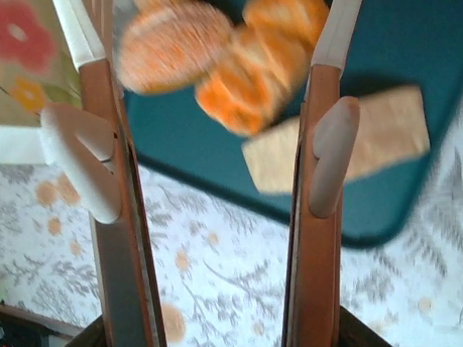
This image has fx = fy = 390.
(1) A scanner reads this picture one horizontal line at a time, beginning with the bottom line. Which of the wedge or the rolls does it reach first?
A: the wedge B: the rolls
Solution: A
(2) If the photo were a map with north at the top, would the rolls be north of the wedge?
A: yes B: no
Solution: A
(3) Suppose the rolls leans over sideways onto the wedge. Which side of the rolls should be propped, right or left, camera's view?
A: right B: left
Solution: A
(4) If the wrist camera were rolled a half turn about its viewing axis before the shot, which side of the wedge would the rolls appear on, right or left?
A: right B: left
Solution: A
